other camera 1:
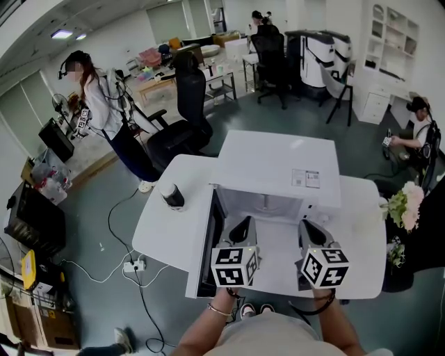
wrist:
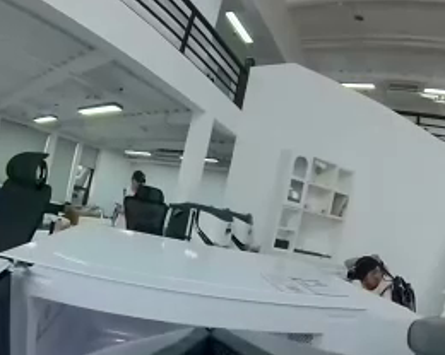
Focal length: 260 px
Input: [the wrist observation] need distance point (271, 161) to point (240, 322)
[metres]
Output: Roughly 3.45 m.
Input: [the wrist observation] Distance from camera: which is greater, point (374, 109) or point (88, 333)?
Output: Point (374, 109).
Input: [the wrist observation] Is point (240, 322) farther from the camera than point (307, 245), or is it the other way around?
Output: Point (307, 245).
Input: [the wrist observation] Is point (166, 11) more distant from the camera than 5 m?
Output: No.
